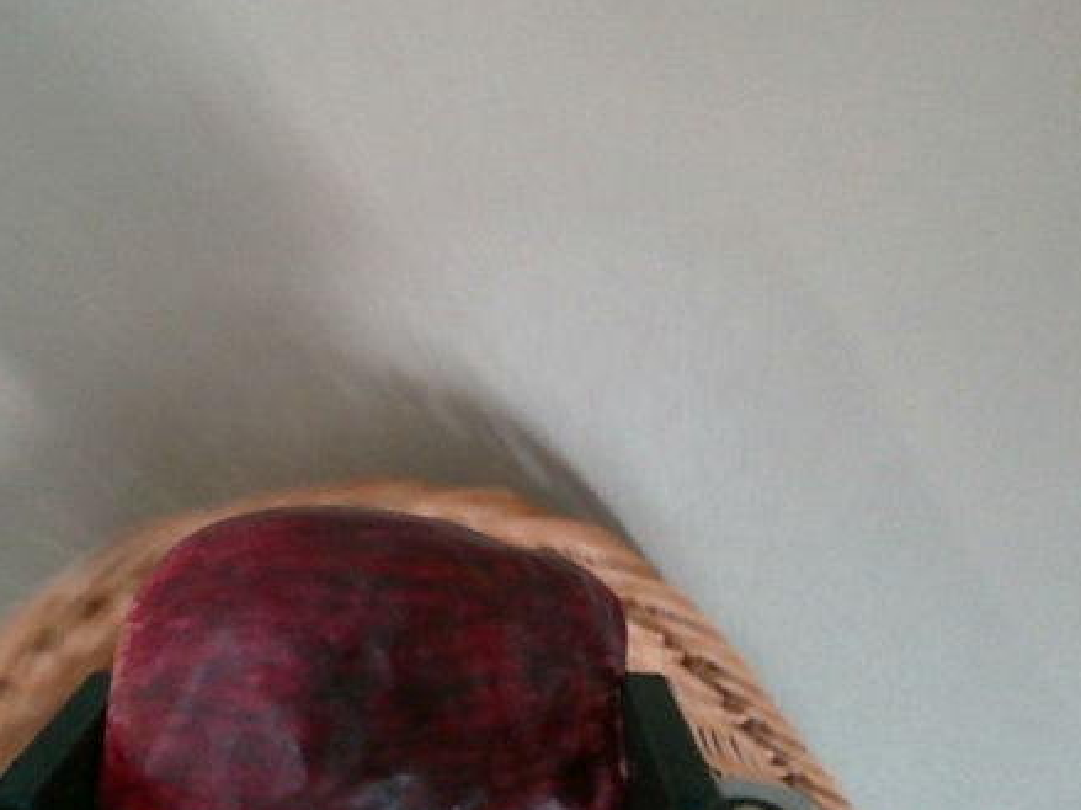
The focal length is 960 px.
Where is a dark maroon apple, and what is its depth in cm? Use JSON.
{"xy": [365, 757], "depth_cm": 11.8}
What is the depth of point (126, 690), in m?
0.12
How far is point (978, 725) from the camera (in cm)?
34.7
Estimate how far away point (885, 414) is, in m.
0.31
